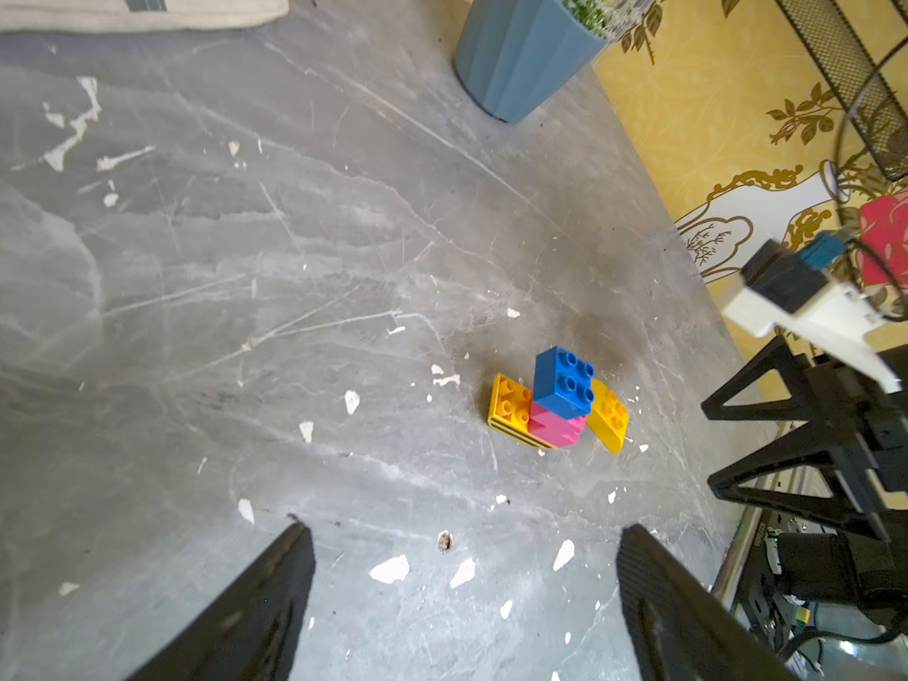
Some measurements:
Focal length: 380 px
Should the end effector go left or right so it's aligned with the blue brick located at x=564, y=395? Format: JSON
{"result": "right"}
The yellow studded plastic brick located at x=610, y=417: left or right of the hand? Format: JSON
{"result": "right"}
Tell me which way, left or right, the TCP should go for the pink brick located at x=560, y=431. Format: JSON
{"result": "right"}
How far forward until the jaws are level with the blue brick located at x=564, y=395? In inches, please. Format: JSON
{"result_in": 4.7}
